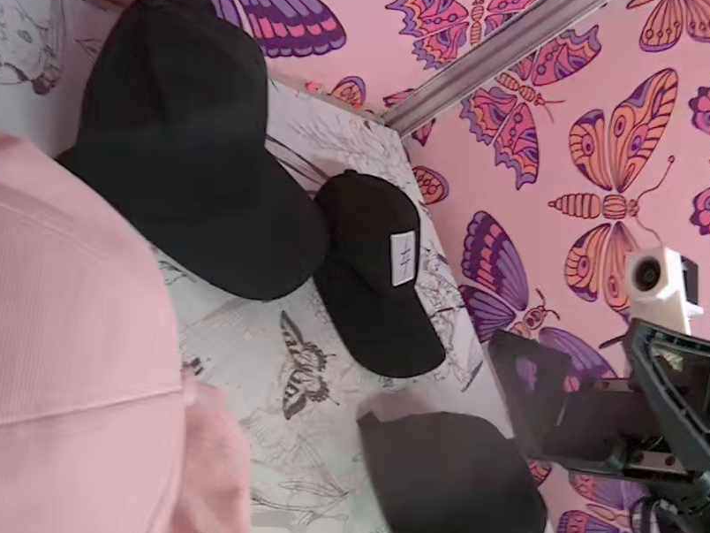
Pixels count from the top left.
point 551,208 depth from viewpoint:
0.785 metres
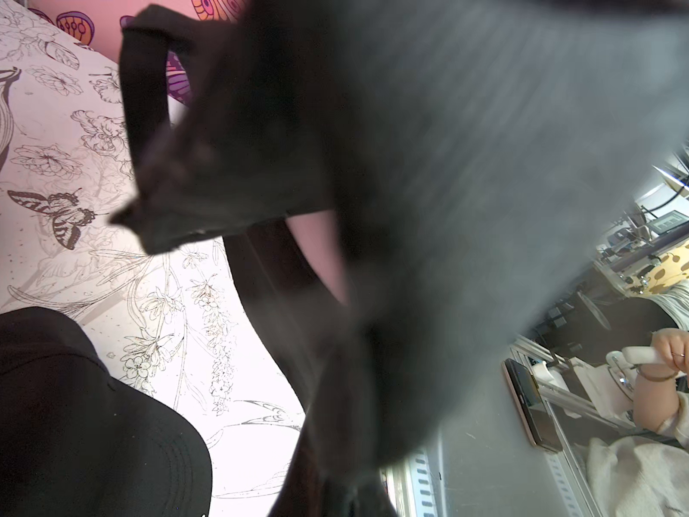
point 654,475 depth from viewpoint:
0.705 metres
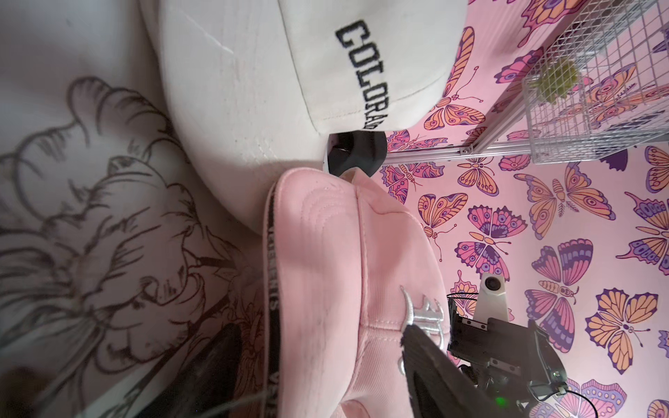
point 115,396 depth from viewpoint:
0.064 metres
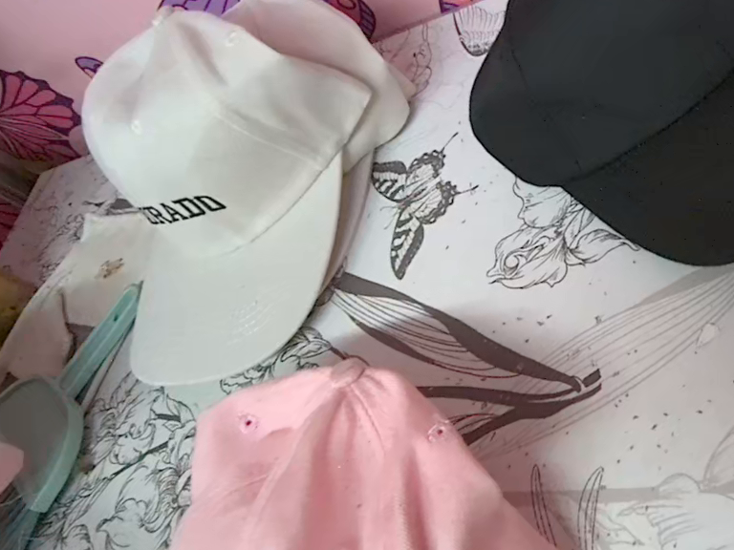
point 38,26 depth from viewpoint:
0.660 metres
